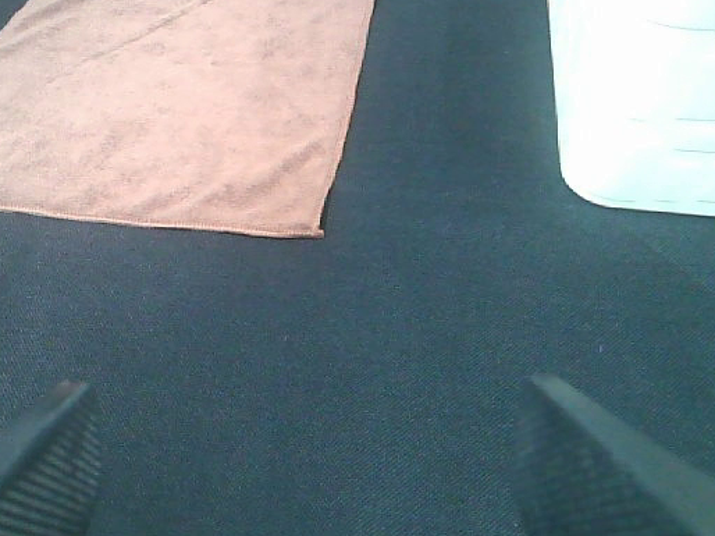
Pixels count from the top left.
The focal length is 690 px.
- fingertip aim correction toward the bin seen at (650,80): 17.1 cm right, then 2.9 cm up
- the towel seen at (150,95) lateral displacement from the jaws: 9.9 cm left
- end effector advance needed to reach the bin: 23.7 cm
